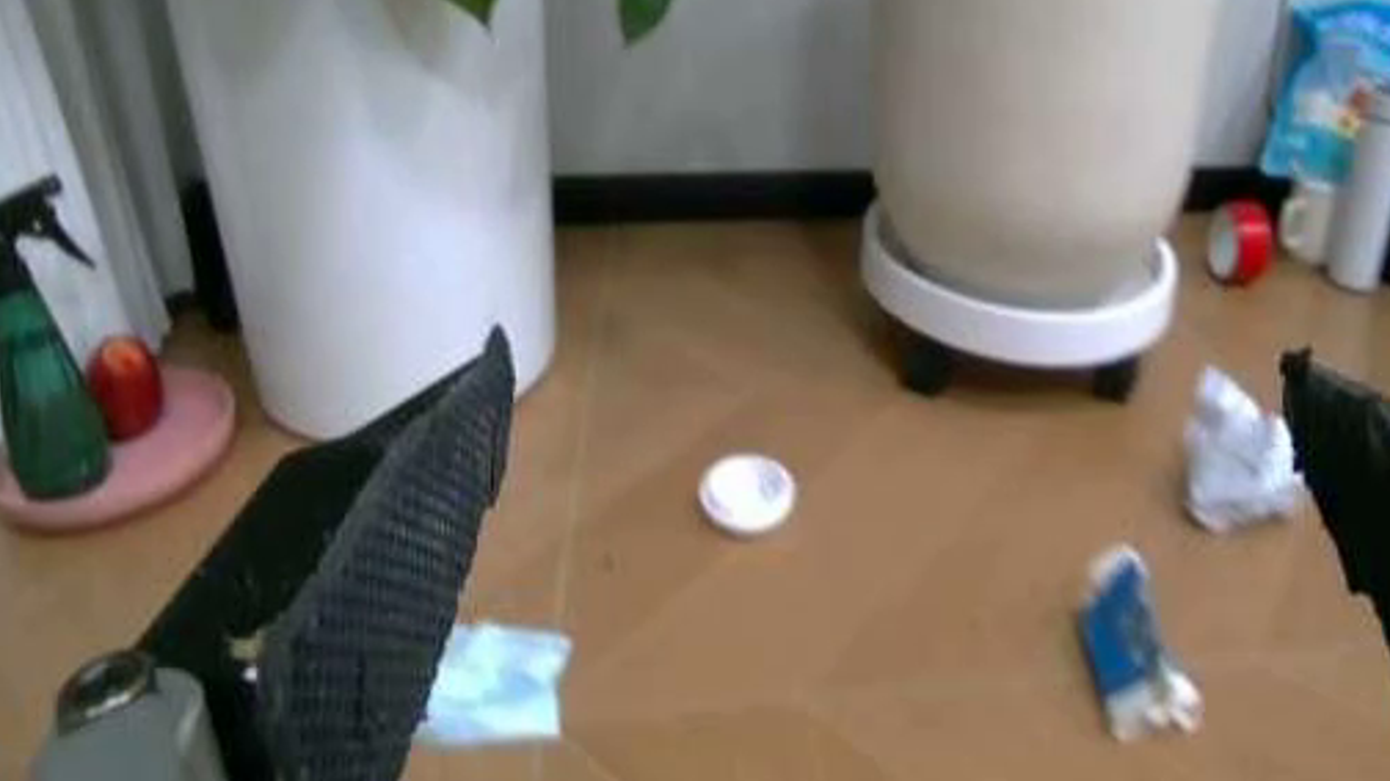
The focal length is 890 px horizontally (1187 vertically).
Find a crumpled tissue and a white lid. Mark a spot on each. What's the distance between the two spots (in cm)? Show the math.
Crumpled tissue: pixel (1234, 462), depth ≈ 90.6 cm
White lid: pixel (746, 492), depth ≈ 92.2 cm
Difference in the image plane ≈ 50.1 cm
Depth difference = 92.2 − 90.6 = 1.6 cm
Straight-line distance = √(difference in the image plane² + depth difference²) = √(50.1² + 1.6²) = 50.1 cm
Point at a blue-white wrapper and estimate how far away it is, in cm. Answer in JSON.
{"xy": [1129, 649], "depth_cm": 74.3}
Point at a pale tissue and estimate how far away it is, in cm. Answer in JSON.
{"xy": [495, 680], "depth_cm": 74.8}
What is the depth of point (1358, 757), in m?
0.719
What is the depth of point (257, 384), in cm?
101.0
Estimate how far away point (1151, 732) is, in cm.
73.1
